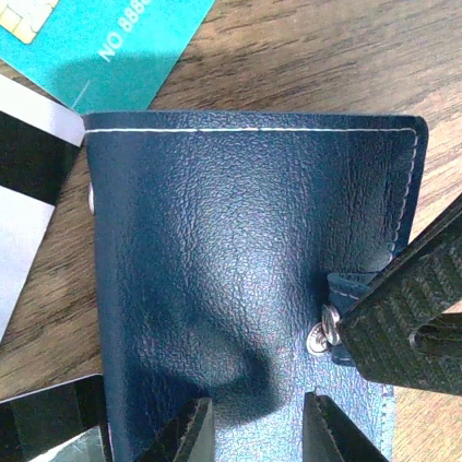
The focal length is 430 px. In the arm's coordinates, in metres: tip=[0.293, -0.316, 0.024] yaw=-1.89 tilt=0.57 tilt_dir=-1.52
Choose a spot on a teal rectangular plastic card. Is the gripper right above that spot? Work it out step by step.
Teal rectangular plastic card: pixel (102, 55)
Going straight down, the gripper lands at: (250, 413)
Error right in the picture ≈ -0.023 m
Error up in the picture ≈ 0.077 m
Picture right, in the arm's axes = (cos(yaw), sin(yaw)) = (cos(-1.89), sin(-1.89)) = (-0.314, -0.949)
Picture up, in the arm's axes = (-sin(yaw), cos(yaw)) = (0.949, -0.314)
Move = error right × picture right + error up × picture up = -0.023 × (-0.314, -0.949) + 0.077 × (0.949, -0.314) = (0.080, -0.002) m
Goal = tip + move = (0.293, -0.316) + (0.080, -0.002) = (0.373, -0.318) m
Distance to move = √(0.080² + (-0.002)²) = 0.080 m
Lined up (within 0.02 m)? 0.080 ≥ 0.02, so no
